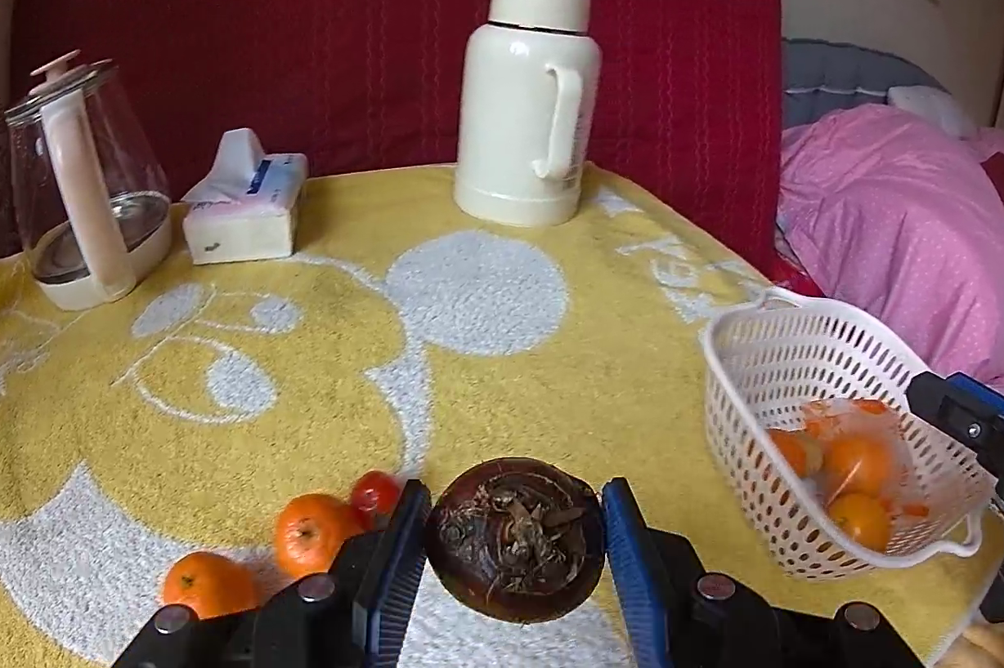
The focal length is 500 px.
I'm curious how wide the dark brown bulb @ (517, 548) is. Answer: The true width of the dark brown bulb @ (517, 548) is 4.0 cm.
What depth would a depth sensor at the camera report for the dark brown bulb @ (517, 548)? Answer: Measured from the camera, the dark brown bulb @ (517, 548) is 10.2 cm away.
